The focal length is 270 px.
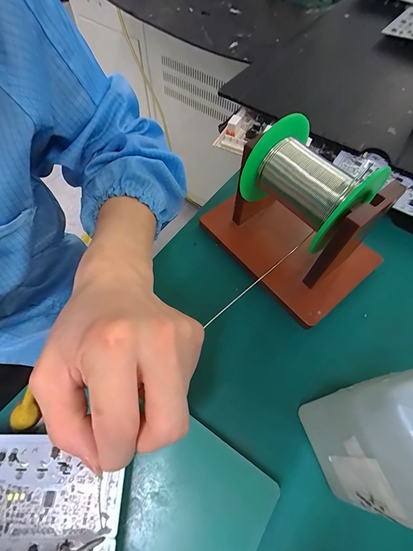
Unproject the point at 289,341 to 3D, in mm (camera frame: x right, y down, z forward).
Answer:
(67, 53, 217)

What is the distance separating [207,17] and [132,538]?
30.85 inches

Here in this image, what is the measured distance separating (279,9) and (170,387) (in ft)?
2.807

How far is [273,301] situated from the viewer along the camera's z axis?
0.225 meters

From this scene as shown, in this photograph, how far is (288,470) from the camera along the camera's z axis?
0.560 feet

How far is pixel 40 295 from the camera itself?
34.9cm

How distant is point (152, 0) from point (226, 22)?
191 mm

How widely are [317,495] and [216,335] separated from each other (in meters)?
0.117

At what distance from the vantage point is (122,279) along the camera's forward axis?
0.179 metres

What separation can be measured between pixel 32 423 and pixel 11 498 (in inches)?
1.55

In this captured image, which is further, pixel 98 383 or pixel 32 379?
pixel 32 379

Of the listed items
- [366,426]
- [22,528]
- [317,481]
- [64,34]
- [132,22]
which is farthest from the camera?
[132,22]

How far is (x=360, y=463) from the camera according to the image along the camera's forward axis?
0.123m

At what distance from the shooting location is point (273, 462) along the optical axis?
174 millimetres

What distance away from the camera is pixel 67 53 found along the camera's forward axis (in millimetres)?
214

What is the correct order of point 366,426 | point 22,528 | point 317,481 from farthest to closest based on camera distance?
point 317,481
point 22,528
point 366,426

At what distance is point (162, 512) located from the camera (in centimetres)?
16.0

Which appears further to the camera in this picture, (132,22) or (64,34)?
(132,22)

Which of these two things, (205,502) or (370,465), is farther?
(205,502)

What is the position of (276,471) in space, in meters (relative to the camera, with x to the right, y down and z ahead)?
(0.044, 0.124, 0.171)

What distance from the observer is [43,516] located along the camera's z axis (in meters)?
0.143

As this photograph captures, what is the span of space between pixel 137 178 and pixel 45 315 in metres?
0.227

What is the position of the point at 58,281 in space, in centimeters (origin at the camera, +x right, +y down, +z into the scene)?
(-19.9, 0.8, 36.4)
